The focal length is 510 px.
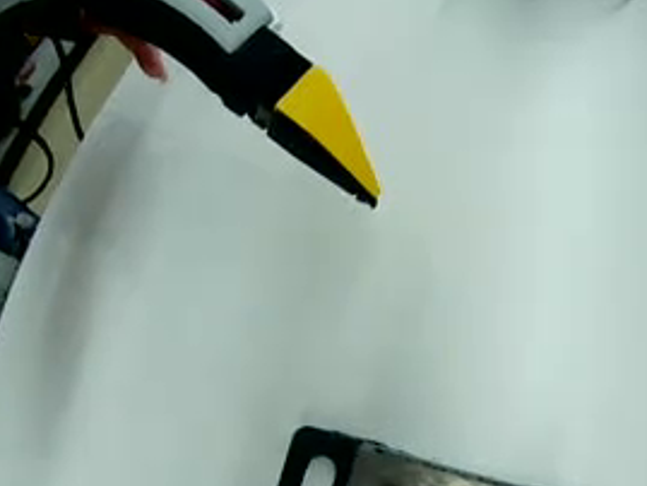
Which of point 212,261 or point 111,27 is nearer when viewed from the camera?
point 111,27

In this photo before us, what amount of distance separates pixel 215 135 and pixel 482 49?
0.496 feet

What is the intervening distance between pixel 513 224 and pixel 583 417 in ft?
0.291

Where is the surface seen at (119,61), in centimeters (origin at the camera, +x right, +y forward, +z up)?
(-62.0, 139.8, 56.9)

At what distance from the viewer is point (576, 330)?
191 mm

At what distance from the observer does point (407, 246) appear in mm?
218

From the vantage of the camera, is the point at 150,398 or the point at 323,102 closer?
the point at 323,102

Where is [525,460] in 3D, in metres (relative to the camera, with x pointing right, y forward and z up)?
(0.078, 0.173, -0.083)

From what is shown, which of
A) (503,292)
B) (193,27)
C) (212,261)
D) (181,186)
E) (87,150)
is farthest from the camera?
(87,150)

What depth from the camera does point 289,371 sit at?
20.3 centimetres

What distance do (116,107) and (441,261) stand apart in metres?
0.213

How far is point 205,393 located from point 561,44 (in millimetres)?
264

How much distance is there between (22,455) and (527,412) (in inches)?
9.35

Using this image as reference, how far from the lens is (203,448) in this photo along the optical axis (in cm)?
19.5

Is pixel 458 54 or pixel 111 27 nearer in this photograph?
pixel 111 27

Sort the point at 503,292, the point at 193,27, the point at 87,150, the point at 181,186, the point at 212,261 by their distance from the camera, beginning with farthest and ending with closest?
1. the point at 87,150
2. the point at 181,186
3. the point at 212,261
4. the point at 503,292
5. the point at 193,27

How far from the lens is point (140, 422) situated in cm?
20.4

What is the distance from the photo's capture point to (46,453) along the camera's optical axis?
0.673 feet

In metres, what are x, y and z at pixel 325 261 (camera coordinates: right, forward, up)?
(0.001, 0.221, -0.008)

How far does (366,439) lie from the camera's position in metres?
0.187

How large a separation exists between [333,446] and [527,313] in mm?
96

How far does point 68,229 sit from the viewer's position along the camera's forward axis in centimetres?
25.5

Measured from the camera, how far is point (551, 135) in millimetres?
232
